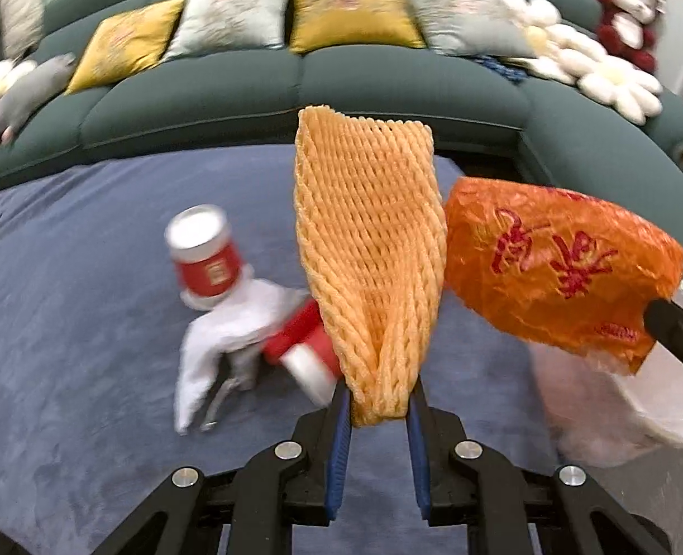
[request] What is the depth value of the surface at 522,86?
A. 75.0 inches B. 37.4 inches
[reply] B.
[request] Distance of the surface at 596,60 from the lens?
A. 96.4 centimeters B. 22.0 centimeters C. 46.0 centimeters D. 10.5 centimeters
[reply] A.
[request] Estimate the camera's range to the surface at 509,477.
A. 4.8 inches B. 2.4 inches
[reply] B.
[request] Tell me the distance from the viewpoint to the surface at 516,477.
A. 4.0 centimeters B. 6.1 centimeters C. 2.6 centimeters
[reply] B.
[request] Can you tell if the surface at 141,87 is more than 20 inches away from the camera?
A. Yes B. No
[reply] A.
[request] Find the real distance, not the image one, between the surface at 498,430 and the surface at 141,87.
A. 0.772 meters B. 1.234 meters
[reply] B.
